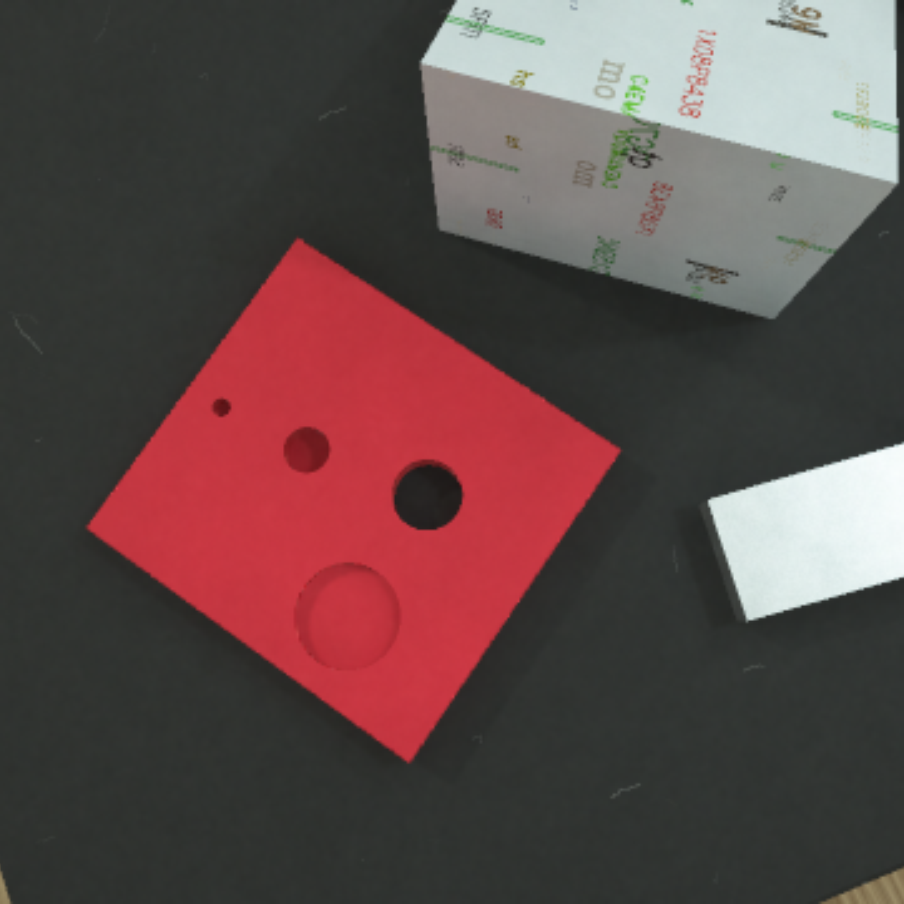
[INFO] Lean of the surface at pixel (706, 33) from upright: 57°
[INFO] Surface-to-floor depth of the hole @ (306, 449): 0.009 meters
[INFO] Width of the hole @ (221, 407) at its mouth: 0.006 meters
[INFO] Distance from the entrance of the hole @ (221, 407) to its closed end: 0.006 meters
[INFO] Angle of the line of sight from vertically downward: 10°
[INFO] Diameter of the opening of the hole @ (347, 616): 0.030 meters
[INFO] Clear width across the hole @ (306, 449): 0.014 meters
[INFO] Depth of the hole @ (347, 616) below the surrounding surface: 0.004 meters
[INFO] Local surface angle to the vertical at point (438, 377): 90°
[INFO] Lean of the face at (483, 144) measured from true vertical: 0°
